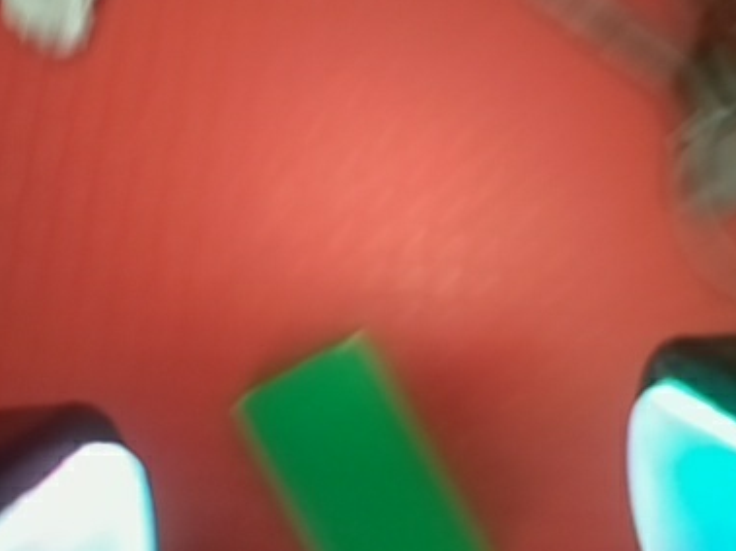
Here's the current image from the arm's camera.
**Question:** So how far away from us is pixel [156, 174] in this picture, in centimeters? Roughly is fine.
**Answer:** Roughly 15 centimeters.

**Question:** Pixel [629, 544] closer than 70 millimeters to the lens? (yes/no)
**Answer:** No.

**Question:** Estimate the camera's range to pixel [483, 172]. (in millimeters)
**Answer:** Roughly 151 millimeters.

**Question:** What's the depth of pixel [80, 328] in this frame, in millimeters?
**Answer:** Roughly 145 millimeters.

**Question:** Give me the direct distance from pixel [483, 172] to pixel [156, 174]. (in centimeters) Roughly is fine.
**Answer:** Roughly 8 centimeters.

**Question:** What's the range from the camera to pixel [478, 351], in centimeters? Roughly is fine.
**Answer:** Roughly 15 centimeters.

